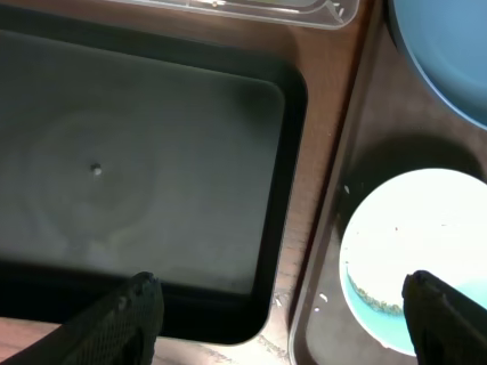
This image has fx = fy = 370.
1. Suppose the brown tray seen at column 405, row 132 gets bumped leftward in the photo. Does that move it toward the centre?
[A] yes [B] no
[A]
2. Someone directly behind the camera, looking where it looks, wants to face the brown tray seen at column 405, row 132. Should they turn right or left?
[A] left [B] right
[B]
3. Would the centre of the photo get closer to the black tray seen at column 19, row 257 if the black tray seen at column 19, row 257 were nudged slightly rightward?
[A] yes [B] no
[A]
